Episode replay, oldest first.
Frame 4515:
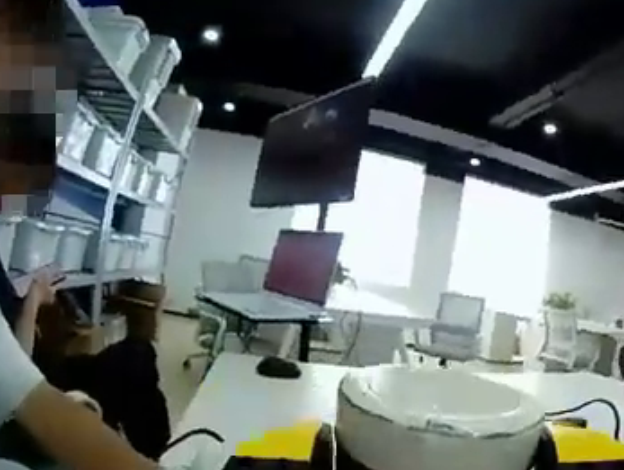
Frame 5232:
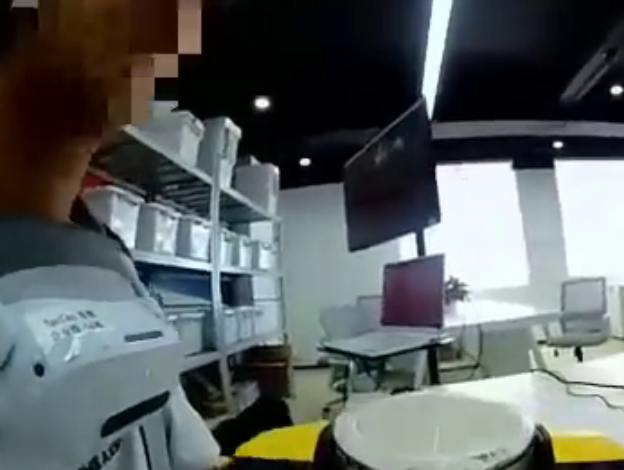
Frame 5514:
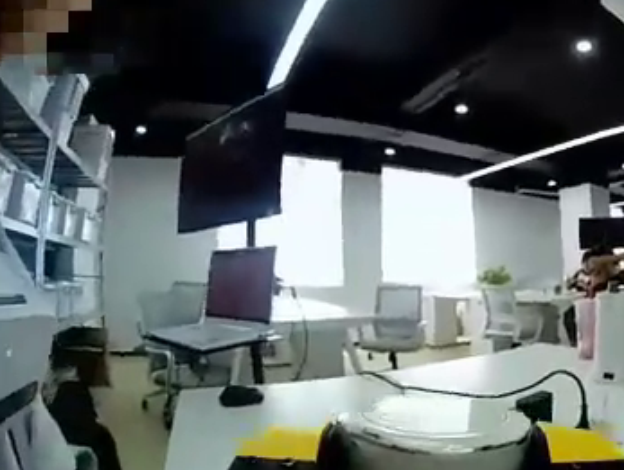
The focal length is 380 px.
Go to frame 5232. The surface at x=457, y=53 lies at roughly 2.91 metres from the camera.
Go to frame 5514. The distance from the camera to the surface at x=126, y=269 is 4.34 metres.
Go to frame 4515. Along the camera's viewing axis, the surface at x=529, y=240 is 4.93 metres out.
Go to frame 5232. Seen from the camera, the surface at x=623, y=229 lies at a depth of 4.04 metres.
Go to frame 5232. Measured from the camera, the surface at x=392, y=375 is 2.13 metres away.
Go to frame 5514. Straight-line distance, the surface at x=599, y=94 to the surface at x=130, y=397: 5.45 metres.
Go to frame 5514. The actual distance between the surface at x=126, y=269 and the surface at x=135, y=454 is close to 2.83 metres.
